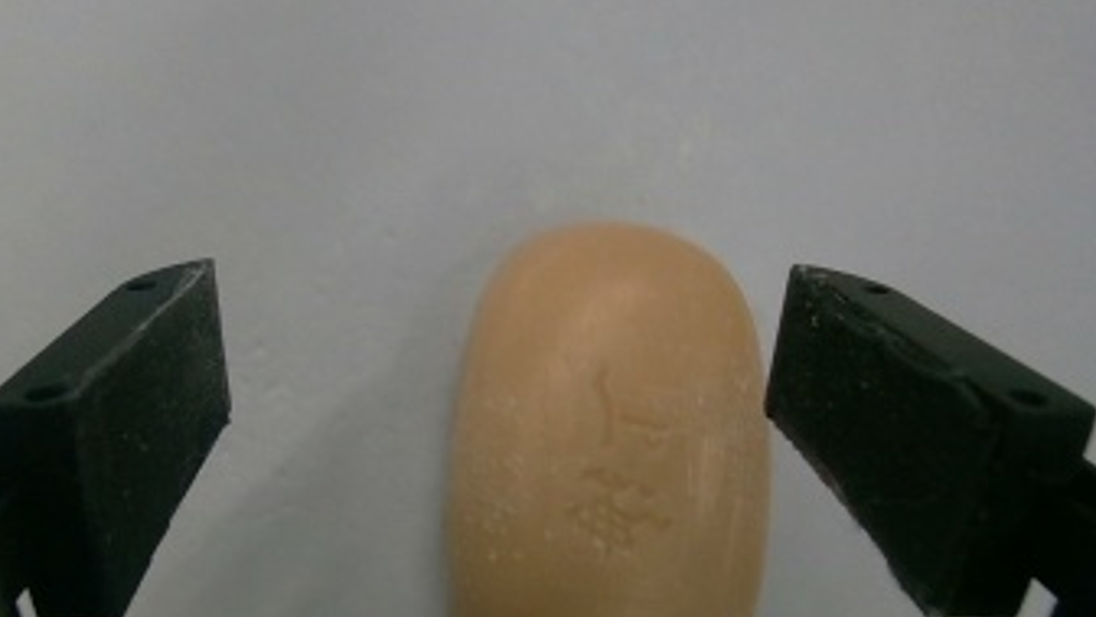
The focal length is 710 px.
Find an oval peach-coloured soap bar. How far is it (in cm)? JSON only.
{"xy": [608, 488], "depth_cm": 12.2}
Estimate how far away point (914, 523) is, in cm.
7.7
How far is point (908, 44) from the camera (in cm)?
16.7
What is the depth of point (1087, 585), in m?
0.064
